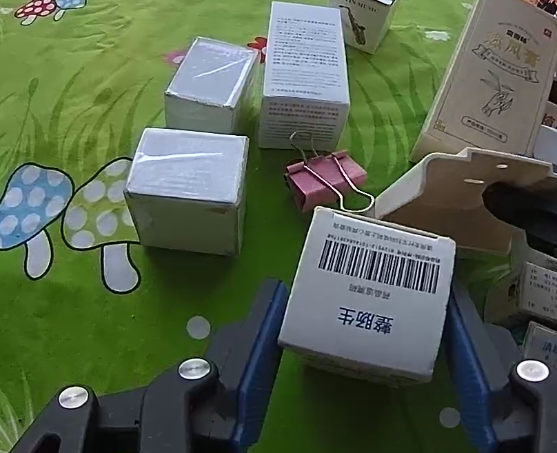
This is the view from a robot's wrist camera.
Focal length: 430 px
What is the Euclidean distance between the pink binder clip near 327,176 and the small saxophone box near 367,7 in inches?
5 inches

What is the Euclidean distance between the beige box near 496,73 and the white barcode box near 369,294 in inches?
5 inches

What is the Euclidean distance between the green cartoon tablecloth near 24,321 and point 158,29 in inches?
8 inches

